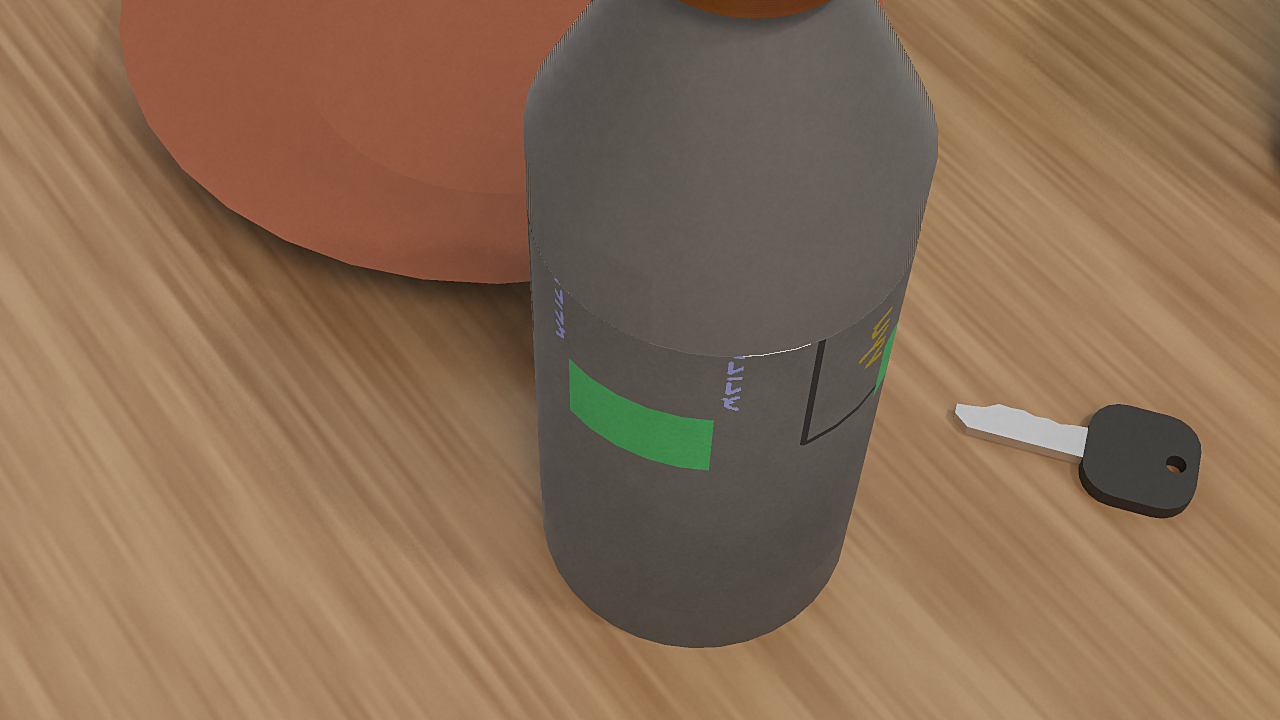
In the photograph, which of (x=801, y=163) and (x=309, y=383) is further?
(x=309, y=383)

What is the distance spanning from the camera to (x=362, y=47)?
394mm

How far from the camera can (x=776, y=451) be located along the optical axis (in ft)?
0.853

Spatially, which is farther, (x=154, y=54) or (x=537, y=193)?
(x=154, y=54)

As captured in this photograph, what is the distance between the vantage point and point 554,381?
26.8 centimetres

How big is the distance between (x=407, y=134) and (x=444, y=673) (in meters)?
0.128

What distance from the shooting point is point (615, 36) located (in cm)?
21.9

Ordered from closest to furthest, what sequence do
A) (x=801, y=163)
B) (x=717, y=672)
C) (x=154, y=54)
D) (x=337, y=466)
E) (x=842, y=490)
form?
(x=801, y=163)
(x=842, y=490)
(x=717, y=672)
(x=337, y=466)
(x=154, y=54)

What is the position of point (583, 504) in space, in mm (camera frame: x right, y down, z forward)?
(-9, 24, 288)

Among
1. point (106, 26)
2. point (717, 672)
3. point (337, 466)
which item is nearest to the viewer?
point (717, 672)

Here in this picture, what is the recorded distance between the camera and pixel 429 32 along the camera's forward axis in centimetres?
39.7

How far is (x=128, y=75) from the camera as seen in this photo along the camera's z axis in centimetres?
36.5

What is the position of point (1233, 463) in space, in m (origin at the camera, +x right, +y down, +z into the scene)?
(0.118, 0.021, 0.339)

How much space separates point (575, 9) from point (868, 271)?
0.190m

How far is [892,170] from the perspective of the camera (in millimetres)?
227

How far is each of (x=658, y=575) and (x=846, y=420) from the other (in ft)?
0.158

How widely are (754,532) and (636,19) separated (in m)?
0.098

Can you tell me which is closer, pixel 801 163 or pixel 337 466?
pixel 801 163

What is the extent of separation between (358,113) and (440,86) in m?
0.020

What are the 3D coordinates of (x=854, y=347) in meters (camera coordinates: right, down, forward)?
(0.031, -0.002, 0.247)

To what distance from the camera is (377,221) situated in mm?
352

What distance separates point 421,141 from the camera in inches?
14.87

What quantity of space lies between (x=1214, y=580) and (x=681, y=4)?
0.176 metres
